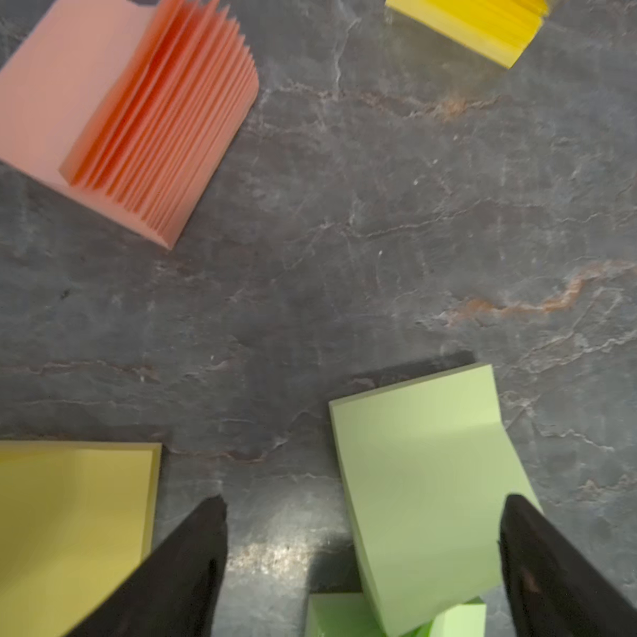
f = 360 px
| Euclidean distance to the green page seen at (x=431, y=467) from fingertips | 6.0 cm |
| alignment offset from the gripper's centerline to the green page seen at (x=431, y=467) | 3.1 cm right, 3.0 cm down |
